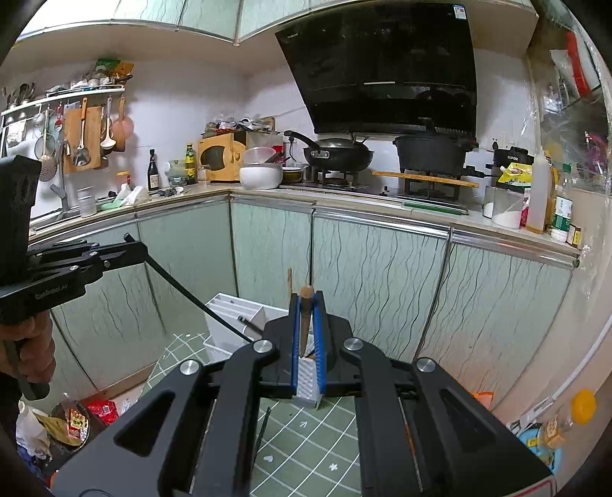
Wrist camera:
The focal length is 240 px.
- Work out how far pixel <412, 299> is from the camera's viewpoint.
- 64.8 centimeters.
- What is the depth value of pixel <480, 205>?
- 79.0 centimeters.
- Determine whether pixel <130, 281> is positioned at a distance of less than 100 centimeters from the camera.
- Yes.
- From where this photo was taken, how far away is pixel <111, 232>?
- 60.9 centimeters.
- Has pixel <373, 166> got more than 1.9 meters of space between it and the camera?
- No.
